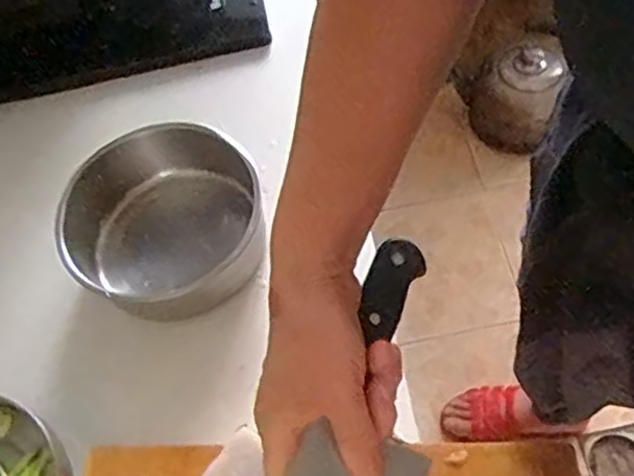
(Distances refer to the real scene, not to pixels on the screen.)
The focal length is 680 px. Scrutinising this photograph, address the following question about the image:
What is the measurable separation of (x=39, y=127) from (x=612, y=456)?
3.379 feet

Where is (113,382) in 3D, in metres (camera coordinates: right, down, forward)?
(-0.147, 0.104, 0.492)

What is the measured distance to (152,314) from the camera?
514mm

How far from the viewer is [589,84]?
37.0cm

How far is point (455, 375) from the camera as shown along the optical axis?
122.1 centimetres

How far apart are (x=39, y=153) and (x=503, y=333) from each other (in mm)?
894

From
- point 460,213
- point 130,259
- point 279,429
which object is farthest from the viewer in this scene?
point 460,213

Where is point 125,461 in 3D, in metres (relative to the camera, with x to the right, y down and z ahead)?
(-0.127, 0.148, 0.452)

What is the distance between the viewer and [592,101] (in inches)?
14.71

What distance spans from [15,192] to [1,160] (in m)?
0.03

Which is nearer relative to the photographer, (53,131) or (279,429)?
(279,429)

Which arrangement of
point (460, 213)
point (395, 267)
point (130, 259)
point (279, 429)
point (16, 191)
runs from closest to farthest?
point (279, 429), point (395, 267), point (130, 259), point (16, 191), point (460, 213)

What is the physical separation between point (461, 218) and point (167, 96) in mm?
851

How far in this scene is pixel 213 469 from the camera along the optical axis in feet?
1.44

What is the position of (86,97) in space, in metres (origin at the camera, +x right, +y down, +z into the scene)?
(-0.213, -0.129, 0.631)

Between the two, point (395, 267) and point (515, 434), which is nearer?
point (395, 267)

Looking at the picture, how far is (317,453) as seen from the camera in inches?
14.35

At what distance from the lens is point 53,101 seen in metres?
0.63

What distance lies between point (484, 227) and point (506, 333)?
222mm

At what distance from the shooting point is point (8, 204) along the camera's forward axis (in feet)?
2.01

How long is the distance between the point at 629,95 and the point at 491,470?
238 millimetres

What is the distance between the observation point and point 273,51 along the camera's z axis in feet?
2.13

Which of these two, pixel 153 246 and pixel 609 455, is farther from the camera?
pixel 609 455
